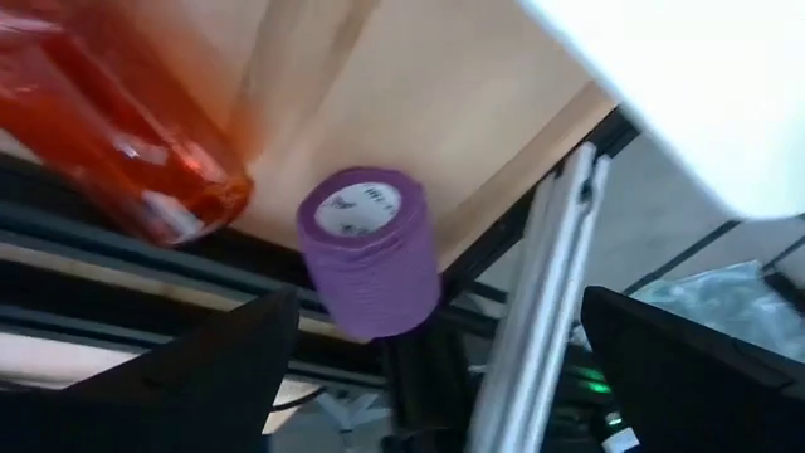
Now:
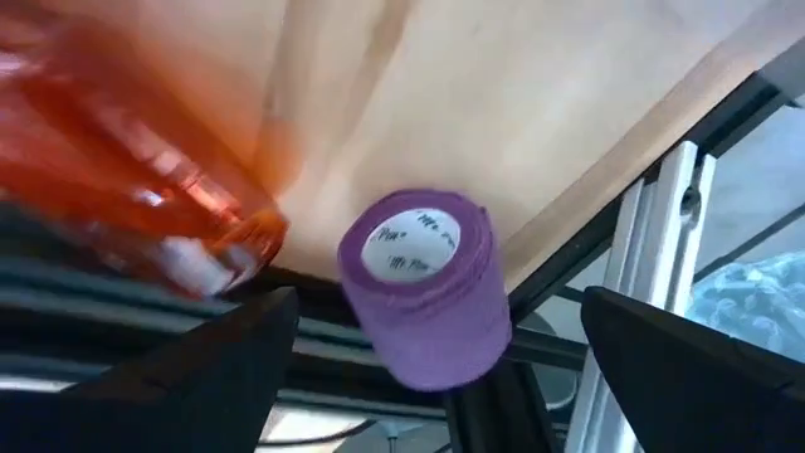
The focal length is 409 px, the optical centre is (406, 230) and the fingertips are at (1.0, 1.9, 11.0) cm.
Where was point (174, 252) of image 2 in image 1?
[151, 203]
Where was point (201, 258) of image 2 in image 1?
[175, 210]
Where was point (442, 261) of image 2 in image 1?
[383, 222]
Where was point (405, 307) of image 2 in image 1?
[350, 255]
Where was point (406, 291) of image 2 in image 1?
[352, 243]
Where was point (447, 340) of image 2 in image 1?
[384, 287]
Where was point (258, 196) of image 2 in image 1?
[231, 161]
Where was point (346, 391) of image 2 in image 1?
[305, 356]
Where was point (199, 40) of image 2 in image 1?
[192, 24]
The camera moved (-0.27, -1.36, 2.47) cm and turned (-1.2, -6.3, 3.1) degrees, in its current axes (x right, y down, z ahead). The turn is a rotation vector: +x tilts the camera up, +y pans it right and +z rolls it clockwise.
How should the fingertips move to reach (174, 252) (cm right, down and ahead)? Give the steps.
In image 1: (151, 203)
Lens distortion: small
Without the rotation = (151, 203) rotated by (1.2, 6.3, -3.1) degrees = (208, 208)
Shift in y = 208 - 252 = -44 px
Pixels from centre = 208 - 230 = -22 px
Depth = (focal length * move down - pixels from centre * move ahead) / shift = (409 * (-1.36) - (-22) * 2.47) / (-44) = (-556.24 - (-54.34)) / (-44) = -501.9 / (-44) = 11.4 cm
Right of the camera = (x - centre x) * depth / focal length = (174 - 406) * 11.4 / 409 = -6.5 cm
Down from the camera = (y - centre y) * depth / focal length = (252 - 230) * 11.4 / 409 = 0.6 cm
From the fingertips = (right, down, depth) - fingertips = (-6.5, 0.6, 11.4) - (1.0, 1.9, 11.0) = (-7.5, -1.3, 0.4) cm
Between the fingers? no
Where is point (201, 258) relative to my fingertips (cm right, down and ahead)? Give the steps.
In image 1: (175, 210)
Lens distortion: small
Without the rotation = (175, 210) rotated by (1.2, 6.3, -3.1) degrees = (230, 213)
Shift in y = 213 - 258 = -45 px
Pixels from centre = 213 - 230 = -17 px
Depth = (focal length * move down - pixels from centre * move ahead) / shift = (409 * (-1.36) - (-17) * 2.47) / (-45) = (-556.24 - (-41.99)) / (-45) = -514.25 / (-45) = 11.4 cm
Right of the camera = (x - centre x) * depth / focal length = (201 - 406) * 11.4 / 409 = -5.7 cm
Down from the camera = (y - centre y) * depth / focal length = (258 - 230) * 11.4 / 409 = 0.8 cm
From the fingertips = (right, down, depth) - fingertips = (-5.7, 0.8, 11.4) - (1.0, 1.9, 11.0) = (-6.7, -1.1, 0.4) cm
Between the fingers? no
